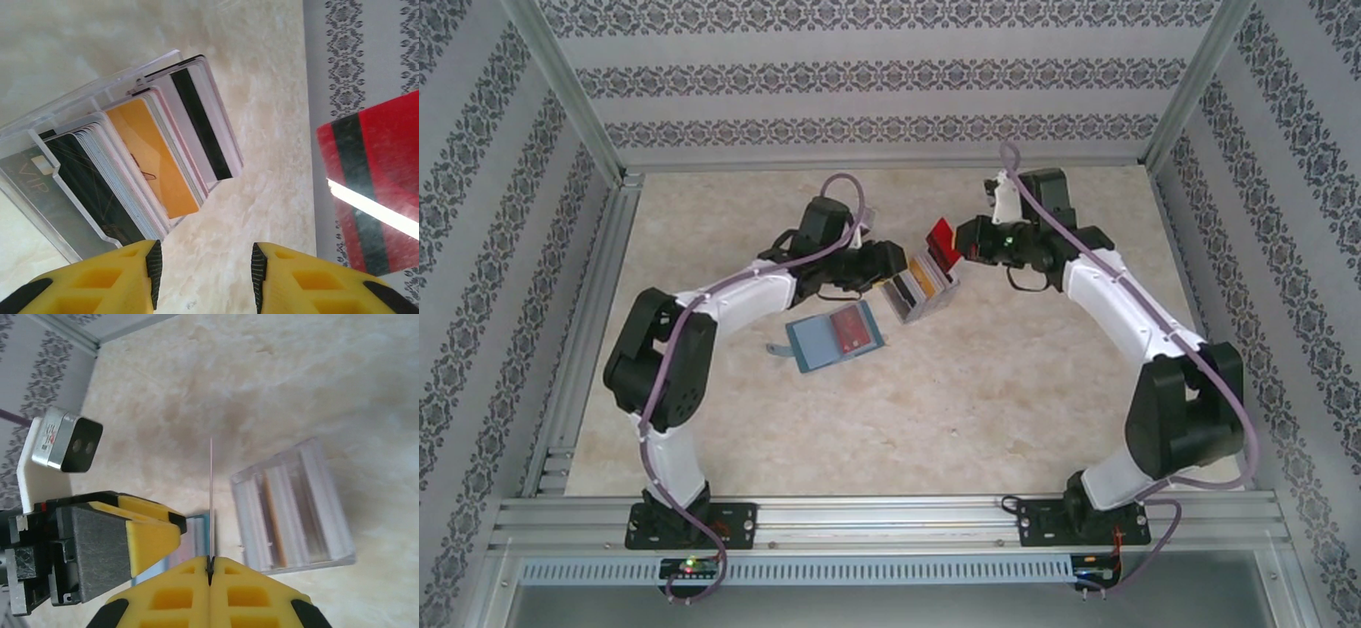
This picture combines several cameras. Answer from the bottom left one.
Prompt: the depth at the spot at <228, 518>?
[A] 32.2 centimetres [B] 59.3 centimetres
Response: A

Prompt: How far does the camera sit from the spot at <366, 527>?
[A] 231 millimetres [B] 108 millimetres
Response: A

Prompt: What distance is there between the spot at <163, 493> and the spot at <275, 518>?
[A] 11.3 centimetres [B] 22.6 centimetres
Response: B

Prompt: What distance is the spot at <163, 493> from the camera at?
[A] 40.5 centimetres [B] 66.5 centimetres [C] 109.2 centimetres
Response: A

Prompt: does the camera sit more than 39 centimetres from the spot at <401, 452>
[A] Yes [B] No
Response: B

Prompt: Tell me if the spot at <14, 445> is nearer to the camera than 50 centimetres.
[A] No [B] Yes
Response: A

